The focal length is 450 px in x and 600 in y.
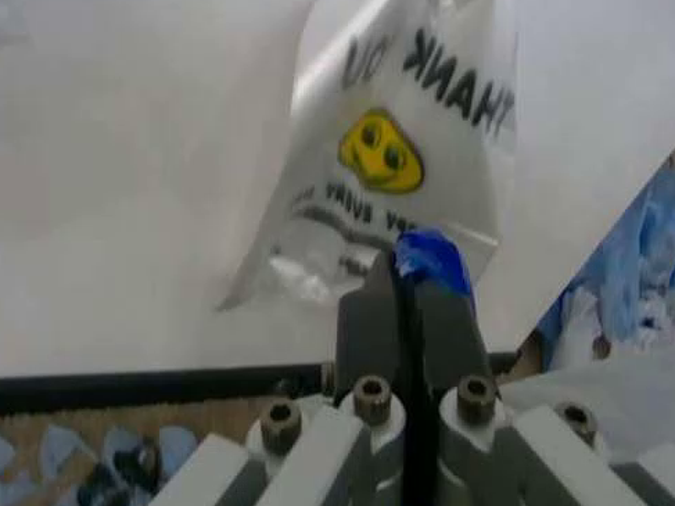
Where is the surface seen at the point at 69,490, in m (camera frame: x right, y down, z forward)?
(-0.310, 0.206, 0.523)

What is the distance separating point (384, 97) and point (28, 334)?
42.2cm

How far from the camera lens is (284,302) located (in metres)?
0.592

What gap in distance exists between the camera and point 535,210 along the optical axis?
650mm

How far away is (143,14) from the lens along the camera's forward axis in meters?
0.349

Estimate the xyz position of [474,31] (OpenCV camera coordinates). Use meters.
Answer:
(0.122, -0.148, 0.401)

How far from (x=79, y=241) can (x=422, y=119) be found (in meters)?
0.344

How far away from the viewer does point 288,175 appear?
38.9 centimetres

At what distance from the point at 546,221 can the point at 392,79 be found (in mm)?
364

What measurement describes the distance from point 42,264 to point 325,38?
32.1 cm

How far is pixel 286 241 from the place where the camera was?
1.713ft

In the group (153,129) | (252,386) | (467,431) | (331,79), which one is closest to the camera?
(467,431)

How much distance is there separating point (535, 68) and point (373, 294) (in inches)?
18.12

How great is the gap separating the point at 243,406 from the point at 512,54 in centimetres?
49.7

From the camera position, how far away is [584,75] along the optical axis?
525mm

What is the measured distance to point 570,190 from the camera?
650 millimetres

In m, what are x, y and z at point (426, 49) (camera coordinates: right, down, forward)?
(0.085, -0.145, 0.430)

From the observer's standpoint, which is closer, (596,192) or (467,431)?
(467,431)

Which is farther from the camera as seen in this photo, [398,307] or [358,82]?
[358,82]

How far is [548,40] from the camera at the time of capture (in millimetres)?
478

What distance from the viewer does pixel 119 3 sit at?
34.0 centimetres

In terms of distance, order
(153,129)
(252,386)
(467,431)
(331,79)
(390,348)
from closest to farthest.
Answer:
1. (467,431)
2. (390,348)
3. (331,79)
4. (153,129)
5. (252,386)
